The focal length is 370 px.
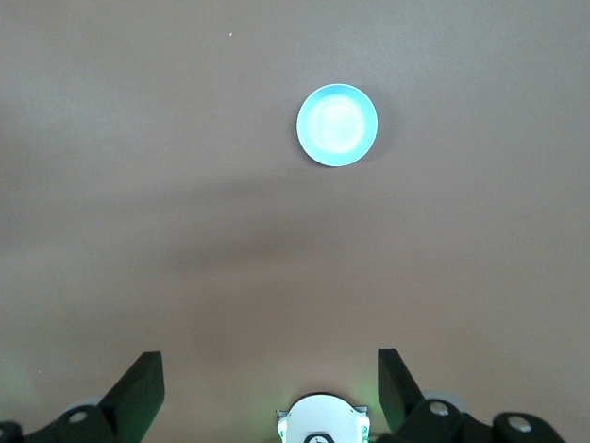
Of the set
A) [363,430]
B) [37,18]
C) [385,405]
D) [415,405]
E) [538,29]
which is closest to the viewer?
[415,405]

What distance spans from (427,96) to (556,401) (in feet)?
2.054

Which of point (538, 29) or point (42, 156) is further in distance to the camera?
point (42, 156)

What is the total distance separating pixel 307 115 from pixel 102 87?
0.343 meters

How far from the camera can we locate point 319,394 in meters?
0.728

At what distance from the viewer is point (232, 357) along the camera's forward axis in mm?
721

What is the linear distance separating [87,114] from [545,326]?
0.882 metres

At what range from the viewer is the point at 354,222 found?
0.626 m

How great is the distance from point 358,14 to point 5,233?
73.8 centimetres

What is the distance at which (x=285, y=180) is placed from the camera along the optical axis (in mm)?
617

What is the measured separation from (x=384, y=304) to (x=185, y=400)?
463 mm

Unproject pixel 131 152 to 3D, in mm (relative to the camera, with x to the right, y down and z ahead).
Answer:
(-280, -118, 623)

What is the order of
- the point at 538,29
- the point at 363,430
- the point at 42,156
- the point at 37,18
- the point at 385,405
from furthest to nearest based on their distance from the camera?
the point at 363,430 → the point at 42,156 → the point at 37,18 → the point at 538,29 → the point at 385,405

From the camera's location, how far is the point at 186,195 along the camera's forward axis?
2.088ft

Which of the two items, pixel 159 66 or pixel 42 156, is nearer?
pixel 159 66

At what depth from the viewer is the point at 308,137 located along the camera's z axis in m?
0.577

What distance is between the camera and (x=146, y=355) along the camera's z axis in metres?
0.150

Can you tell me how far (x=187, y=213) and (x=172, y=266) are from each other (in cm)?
10.9

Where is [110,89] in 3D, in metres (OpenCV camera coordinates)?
(-0.303, -0.218, 0.598)

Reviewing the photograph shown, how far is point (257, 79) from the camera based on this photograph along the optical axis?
576mm

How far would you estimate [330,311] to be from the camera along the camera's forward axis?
675mm

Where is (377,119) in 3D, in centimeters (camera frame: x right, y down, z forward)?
(12.3, -15.3, 54.9)
